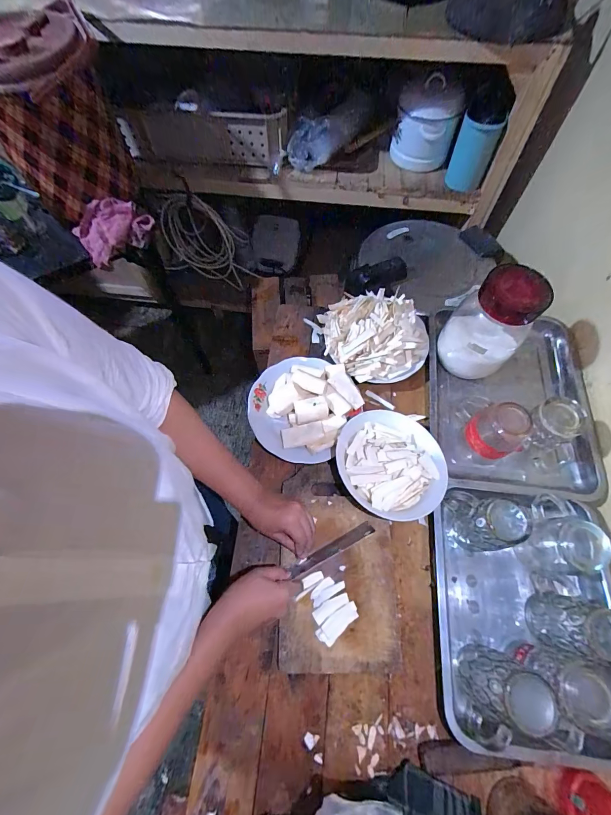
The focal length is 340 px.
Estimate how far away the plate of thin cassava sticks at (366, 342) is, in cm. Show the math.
Edge pixels: (317, 332), (426, 332)
Actual size ≈ 22.1 cm
Apparent size = 426 - 317 = 109 px
Distance from the camera = focal length * actual size / apparent size = 340 * 22.1 / 109 = 68.9 cm
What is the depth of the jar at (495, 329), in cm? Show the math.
Edge pixels: (538, 272), (446, 371)
Actual size ≈ 24.4 cm
Apparent size = sqrt((538 - 446)^2 + (371 - 272)^2) = 135 px
Distance from the camera = focal length * actual size / apparent size = 340 * 24.4 / 135 = 61.5 cm
